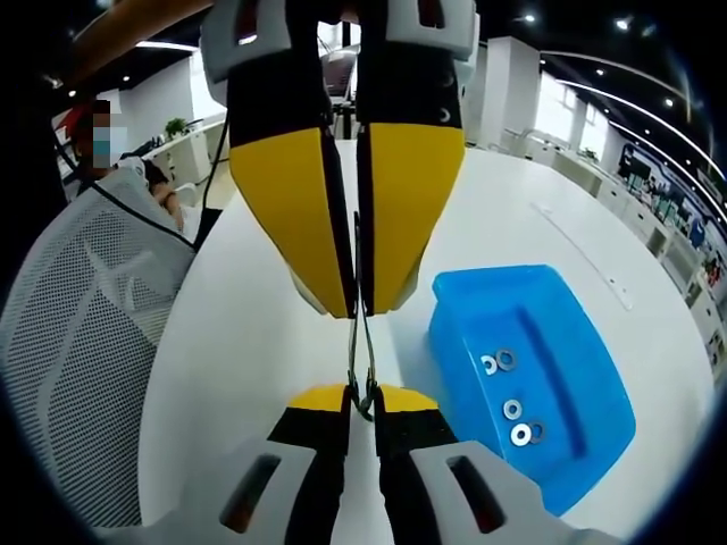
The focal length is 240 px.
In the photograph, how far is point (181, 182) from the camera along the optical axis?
2.585 metres

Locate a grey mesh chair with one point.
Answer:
(78, 307)

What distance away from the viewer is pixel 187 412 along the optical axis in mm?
117

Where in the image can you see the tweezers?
(360,357)

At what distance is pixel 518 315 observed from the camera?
0.187 meters

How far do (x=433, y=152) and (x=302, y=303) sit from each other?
17.6 cm

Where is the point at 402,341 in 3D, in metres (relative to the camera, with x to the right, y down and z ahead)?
(0.028, 0.048, 0.175)

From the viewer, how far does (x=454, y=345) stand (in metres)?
0.129

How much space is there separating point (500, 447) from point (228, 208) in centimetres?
42.8

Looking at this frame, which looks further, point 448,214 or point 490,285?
point 448,214

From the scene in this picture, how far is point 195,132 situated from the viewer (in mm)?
2254

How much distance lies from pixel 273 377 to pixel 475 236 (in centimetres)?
27.4

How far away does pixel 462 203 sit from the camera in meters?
0.355

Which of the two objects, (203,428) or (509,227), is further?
(509,227)

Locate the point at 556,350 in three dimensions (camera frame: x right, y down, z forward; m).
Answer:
(0.159, 0.061, 0.148)

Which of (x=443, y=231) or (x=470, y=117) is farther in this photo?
(x=470, y=117)

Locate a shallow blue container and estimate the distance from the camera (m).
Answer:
(569, 328), 0.137 m

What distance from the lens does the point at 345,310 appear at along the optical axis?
0.062 m

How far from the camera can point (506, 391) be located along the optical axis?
0.454ft

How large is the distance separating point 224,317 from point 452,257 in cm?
23.6
